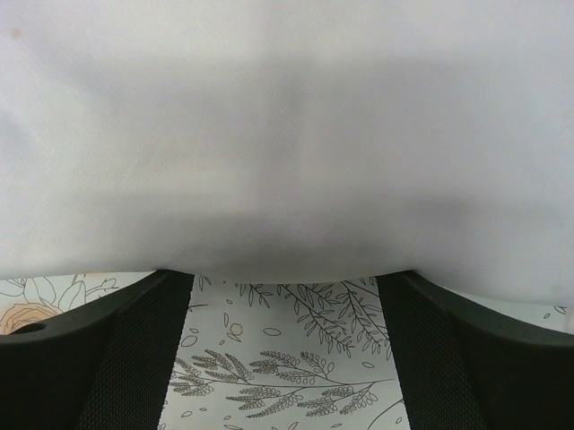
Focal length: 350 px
**Question:** From the tips of the fingers, how far forward along the approach axis is the white fabric located at (254, 141)?
**Answer:** around 1.6 cm

**Question:** What's the left-right separation from the fingertips to the white fabric located at (254, 141)?
**Answer:** 1.0 cm to the left

